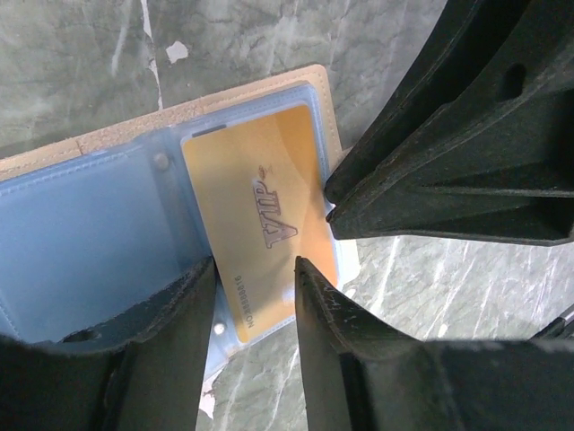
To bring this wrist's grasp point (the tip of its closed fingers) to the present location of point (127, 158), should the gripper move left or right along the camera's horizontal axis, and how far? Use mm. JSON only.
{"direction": "left", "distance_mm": 39}

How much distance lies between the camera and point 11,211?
0.11 metres

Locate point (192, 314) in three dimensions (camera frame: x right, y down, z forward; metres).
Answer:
(-0.025, 0.026, 0.102)

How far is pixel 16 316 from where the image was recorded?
0.373 ft

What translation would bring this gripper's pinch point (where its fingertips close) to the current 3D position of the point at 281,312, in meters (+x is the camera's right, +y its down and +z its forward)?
(0.010, 0.024, 0.021)

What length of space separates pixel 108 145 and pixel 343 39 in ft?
0.35

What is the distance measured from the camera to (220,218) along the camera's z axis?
0.14m

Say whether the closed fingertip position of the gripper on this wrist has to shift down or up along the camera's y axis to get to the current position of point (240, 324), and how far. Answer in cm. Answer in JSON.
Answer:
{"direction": "down", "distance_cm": 2.7}

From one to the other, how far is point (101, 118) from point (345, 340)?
100 mm

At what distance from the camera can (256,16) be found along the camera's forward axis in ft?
0.47

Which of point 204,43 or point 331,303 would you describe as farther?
point 204,43

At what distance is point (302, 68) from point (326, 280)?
0.09m

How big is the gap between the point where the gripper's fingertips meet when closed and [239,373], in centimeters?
6.1

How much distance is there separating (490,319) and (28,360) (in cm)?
33.8

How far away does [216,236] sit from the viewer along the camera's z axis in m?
0.14

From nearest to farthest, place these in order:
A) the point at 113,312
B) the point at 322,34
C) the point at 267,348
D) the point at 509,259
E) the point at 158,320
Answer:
the point at 158,320 → the point at 113,312 → the point at 322,34 → the point at 267,348 → the point at 509,259

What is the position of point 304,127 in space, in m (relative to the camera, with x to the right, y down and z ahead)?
(0.007, -0.036, 0.160)

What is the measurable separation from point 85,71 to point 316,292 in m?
0.09

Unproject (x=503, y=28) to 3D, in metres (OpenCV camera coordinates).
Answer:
(0.064, -0.056, 0.117)

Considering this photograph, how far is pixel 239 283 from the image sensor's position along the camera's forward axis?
0.506ft

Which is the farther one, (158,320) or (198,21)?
(198,21)

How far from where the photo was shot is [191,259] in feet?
0.47

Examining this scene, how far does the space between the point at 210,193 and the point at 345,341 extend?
3.30 inches

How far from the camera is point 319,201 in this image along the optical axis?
16.9 centimetres

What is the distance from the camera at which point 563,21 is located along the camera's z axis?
0.09 m

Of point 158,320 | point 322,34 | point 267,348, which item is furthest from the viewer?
point 267,348

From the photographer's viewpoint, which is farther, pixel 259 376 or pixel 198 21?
pixel 259 376
